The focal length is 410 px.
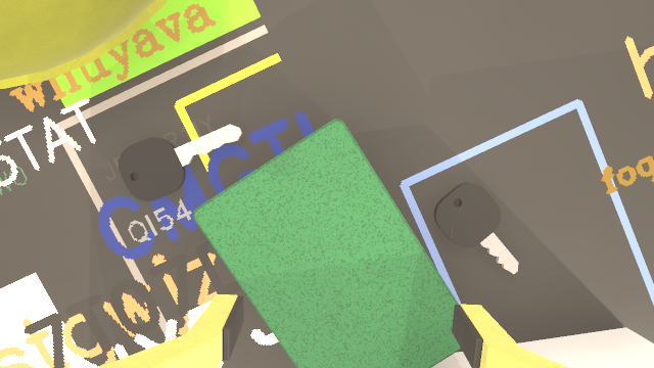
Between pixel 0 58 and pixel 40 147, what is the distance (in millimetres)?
42

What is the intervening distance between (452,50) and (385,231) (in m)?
0.086

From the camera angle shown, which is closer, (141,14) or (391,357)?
(141,14)

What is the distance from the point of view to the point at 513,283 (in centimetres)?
19.2

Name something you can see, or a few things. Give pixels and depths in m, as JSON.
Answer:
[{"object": "sponge", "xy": [331, 260], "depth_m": 0.160}, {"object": "key", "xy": [473, 222], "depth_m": 0.186}]

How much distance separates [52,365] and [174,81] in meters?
0.142

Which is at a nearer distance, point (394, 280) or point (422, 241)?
point (394, 280)

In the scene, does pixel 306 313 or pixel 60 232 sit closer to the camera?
pixel 306 313

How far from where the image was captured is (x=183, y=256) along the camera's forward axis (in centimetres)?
18.7

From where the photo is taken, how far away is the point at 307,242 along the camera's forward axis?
159 mm

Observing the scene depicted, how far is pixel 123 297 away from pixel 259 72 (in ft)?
0.392

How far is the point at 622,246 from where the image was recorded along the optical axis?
19.2 centimetres

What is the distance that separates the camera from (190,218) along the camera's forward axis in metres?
0.185

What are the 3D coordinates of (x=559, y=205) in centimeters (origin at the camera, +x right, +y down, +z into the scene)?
(10.7, 1.0, 18.9)

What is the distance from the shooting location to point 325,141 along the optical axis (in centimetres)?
15.6

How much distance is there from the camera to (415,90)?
7.17 inches

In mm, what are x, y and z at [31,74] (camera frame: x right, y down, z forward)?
(-99, -37, 138)

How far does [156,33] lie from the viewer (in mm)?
177
